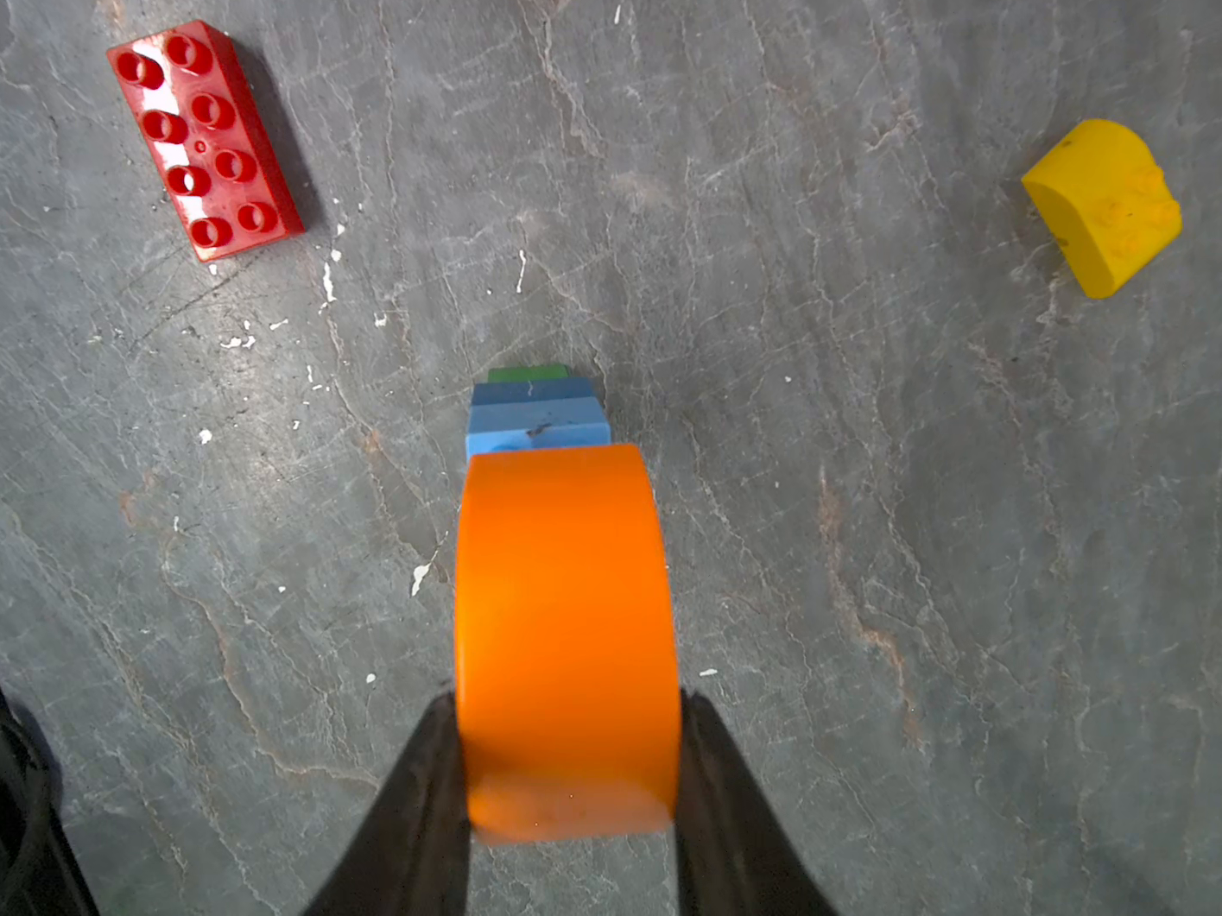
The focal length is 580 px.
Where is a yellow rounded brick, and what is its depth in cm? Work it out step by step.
Position in the image: (1102, 205)
Opposite edges: (1068, 134), (1143, 267)
Apparent size = √((1143 - 1068)² + (267 - 134)²) = 153 px
True size ≈ 5.9 cm
Depth = focal length × true size / apparent size = 580 × 5.9 / 153 = 22.4 cm
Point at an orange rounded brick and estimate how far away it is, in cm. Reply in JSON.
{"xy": [566, 590], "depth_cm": 8.8}
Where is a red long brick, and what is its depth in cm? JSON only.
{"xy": [204, 141], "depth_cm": 18.9}
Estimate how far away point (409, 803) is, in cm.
7.0
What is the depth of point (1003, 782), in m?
0.334
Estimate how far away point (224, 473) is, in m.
0.238
